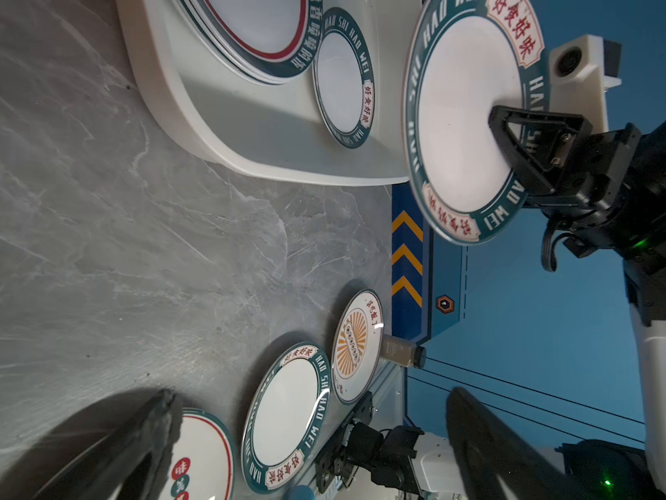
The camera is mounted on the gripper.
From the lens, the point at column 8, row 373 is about 16 cm away.
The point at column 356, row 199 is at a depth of 52 cm.
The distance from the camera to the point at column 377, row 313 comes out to 60 cm.
